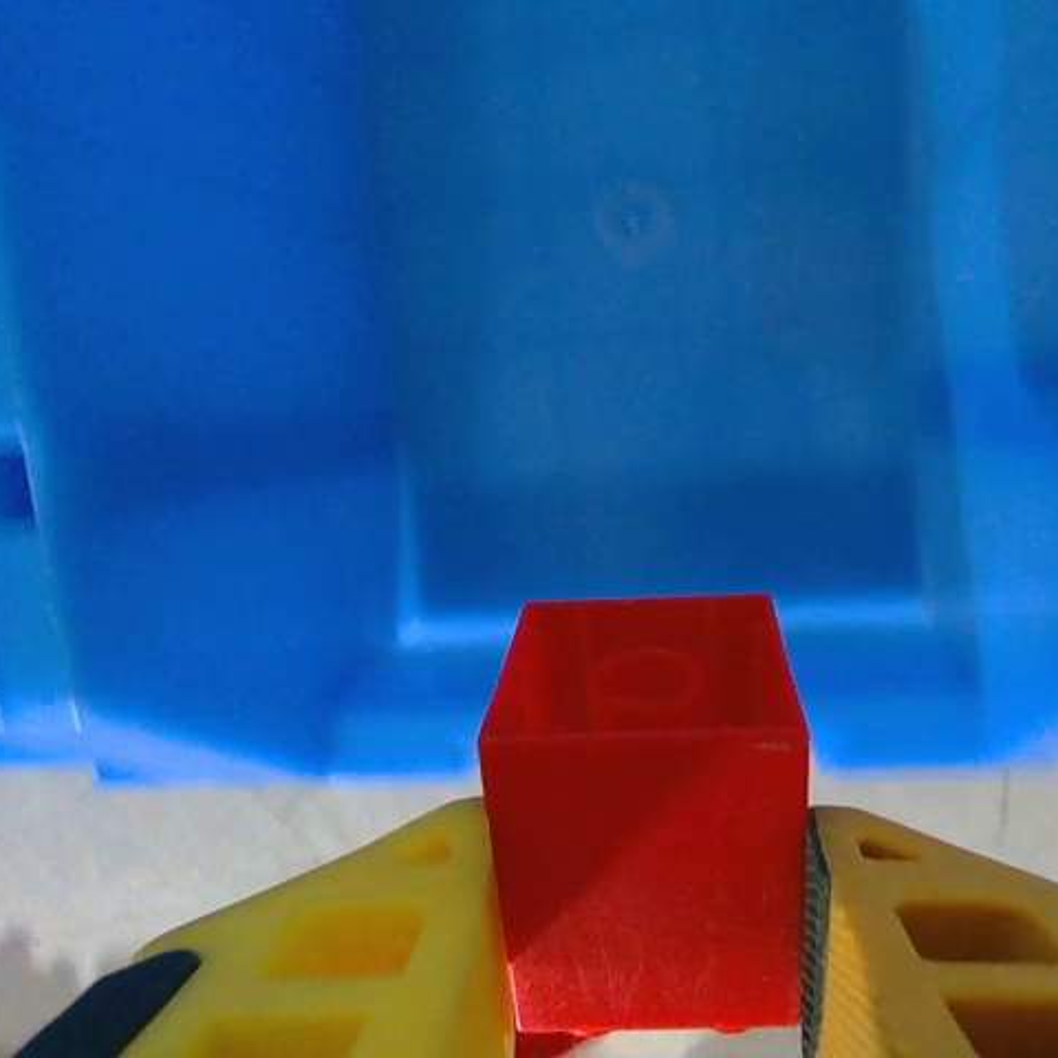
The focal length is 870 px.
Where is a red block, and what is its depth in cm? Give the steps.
Pixel: (644, 737)
Endpoints: (491, 818), (806, 813)
Size in pixels = √((806 − 491)² + (818 − 813)²) = 315 px
Physical size ≈ 3.0 cm
Distance = focal length × physical size ÷ size in pixels = 870 × 3.0 ÷ 315 = 8.3 cm
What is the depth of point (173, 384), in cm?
13.5
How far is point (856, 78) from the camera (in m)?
0.19
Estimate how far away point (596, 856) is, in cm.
8.2
